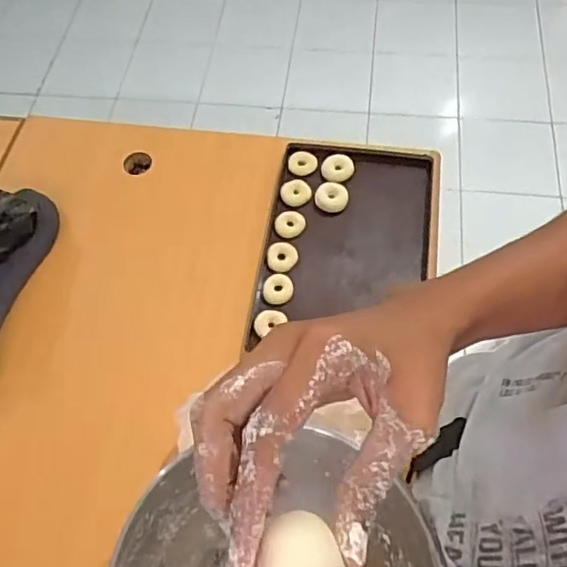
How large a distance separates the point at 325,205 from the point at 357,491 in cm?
68.9

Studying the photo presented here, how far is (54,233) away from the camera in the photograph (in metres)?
0.887

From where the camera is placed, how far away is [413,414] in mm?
265

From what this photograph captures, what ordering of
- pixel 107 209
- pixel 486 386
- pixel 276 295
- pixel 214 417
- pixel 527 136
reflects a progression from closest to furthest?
pixel 214 417, pixel 486 386, pixel 276 295, pixel 107 209, pixel 527 136

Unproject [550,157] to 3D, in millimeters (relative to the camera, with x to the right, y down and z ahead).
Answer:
(808, -383, 1761)

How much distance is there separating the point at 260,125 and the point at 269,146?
1020mm

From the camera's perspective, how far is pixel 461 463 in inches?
17.86

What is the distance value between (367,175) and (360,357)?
0.710 m

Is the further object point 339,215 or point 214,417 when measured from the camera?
point 339,215

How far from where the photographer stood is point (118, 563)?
0.494m

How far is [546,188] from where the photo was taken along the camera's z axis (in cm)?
174.7

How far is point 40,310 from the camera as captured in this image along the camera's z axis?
0.853m

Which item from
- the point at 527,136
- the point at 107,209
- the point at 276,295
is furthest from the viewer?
the point at 527,136

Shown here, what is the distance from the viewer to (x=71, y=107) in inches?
78.39

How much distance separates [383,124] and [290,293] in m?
1.272

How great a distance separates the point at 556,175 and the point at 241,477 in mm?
1780

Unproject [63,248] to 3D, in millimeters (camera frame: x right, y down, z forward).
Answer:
(-334, -54, 889)

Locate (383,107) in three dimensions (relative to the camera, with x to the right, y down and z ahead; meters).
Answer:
(0.354, -0.625, 2.051)

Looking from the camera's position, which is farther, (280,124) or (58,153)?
(280,124)

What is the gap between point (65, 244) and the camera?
2.927ft

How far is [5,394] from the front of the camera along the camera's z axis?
32.11 inches

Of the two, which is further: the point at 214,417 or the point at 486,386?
the point at 486,386

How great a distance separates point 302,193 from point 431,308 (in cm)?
62.5
